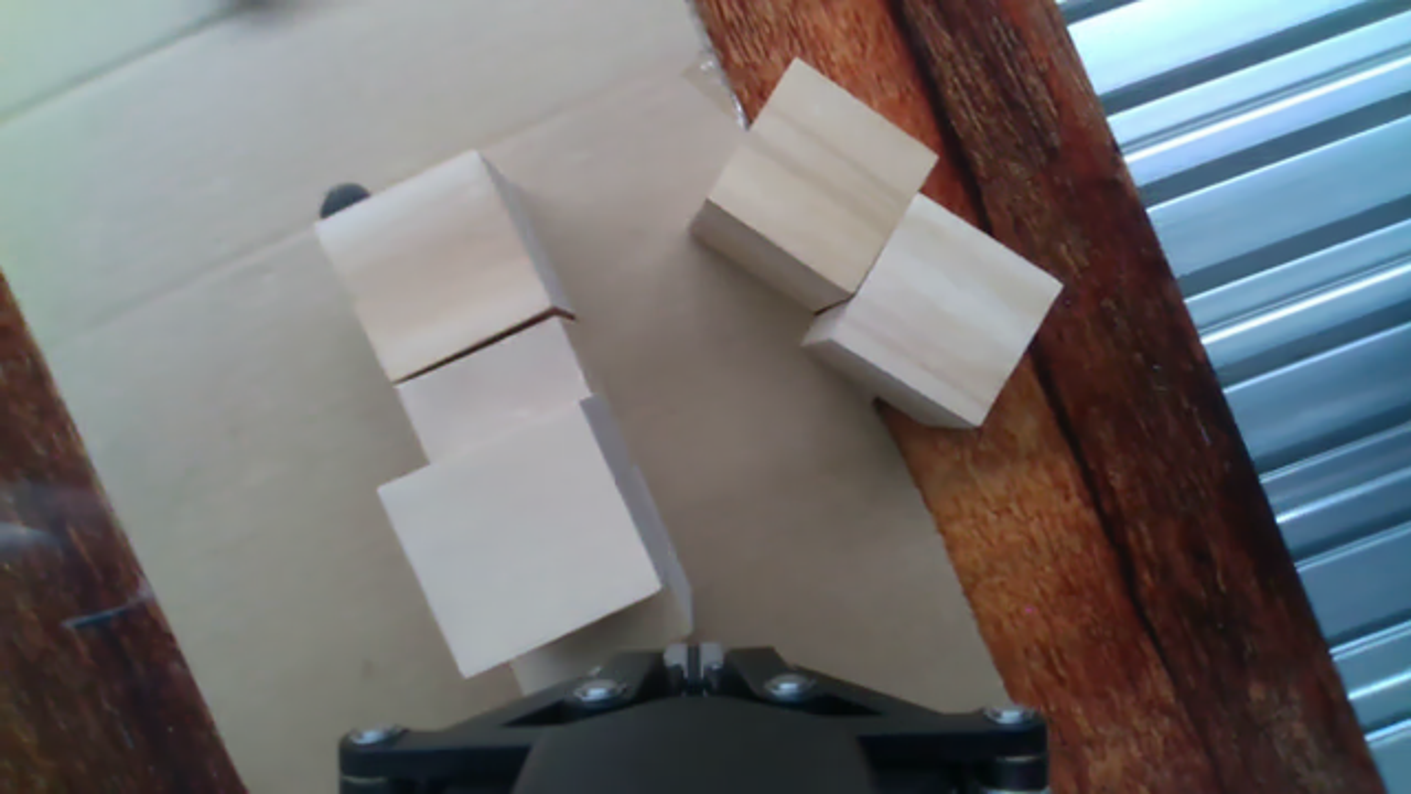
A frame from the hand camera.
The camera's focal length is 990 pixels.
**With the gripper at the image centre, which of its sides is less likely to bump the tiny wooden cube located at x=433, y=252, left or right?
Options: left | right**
right

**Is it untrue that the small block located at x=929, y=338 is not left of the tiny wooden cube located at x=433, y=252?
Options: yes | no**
no

